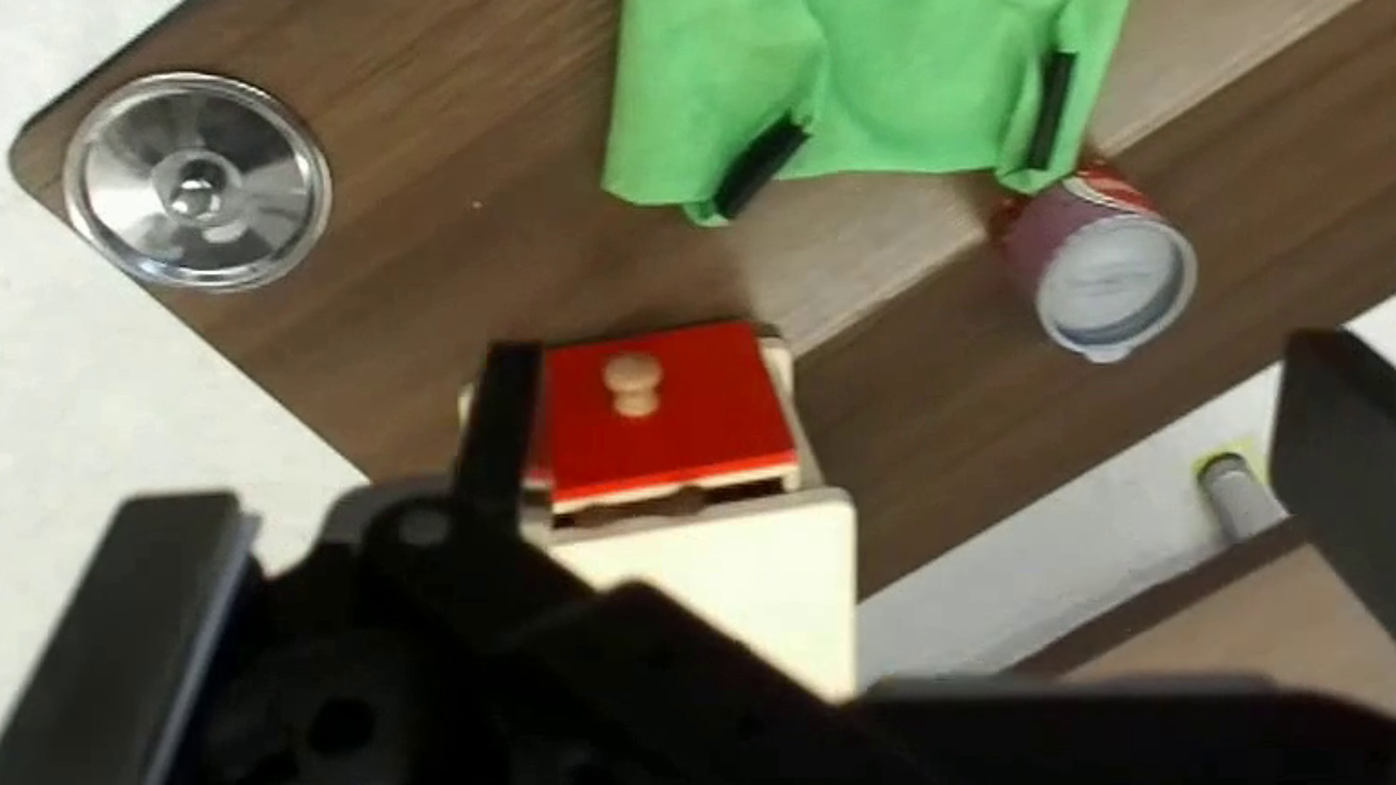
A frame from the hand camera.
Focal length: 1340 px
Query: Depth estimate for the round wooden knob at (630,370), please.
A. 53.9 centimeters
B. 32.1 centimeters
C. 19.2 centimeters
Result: A.
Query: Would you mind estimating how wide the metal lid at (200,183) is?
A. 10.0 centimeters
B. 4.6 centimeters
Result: A.
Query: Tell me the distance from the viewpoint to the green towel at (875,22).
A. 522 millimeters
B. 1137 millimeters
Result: A.
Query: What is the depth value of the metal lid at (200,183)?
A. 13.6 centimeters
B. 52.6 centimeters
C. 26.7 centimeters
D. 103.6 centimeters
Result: B.
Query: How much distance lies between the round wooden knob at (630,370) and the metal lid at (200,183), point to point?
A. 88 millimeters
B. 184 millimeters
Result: B.
